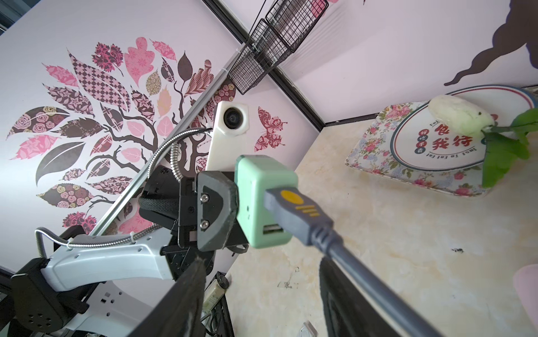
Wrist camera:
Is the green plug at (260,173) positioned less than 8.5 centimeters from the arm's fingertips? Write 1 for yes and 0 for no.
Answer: 1
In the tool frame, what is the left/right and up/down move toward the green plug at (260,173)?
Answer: left: 0.2 centimeters and up: 4.2 centimeters
